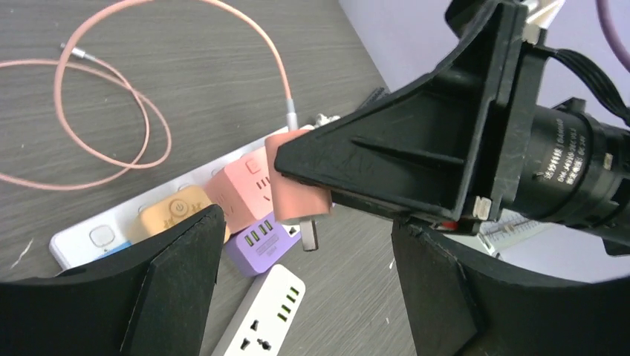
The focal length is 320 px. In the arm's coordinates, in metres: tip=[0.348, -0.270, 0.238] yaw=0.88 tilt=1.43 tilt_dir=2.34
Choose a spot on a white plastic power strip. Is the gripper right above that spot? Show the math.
White plastic power strip: pixel (93, 239)
Going straight down, the gripper lands at: (308, 218)
Gap right in the image ≈ -0.080 m
Gap up in the image ≈ 0.029 m (as if seen from straight overhead; perspective puts the point's pixel below the landing spot)
Image right, in the arm's axes = (cos(yaw), sin(yaw)) = (cos(0.88), sin(0.88)) = (0.637, 0.771)
Image up, in the arm's axes = (-sin(yaw), cos(yaw)) = (-0.771, 0.637)
Move = gap right × image right + gap up × image up = -0.080 × (0.637, 0.771) + 0.029 × (-0.771, 0.637) = (-0.073, -0.043) m
Target = tip + move = (0.348, -0.270) + (-0.073, -0.043) = (0.275, -0.313) m
Length of the move = √((-0.073)² + (-0.043)²) = 0.085 m
Lined up (within 0.02 m)? 0.085 ≥ 0.02, so no
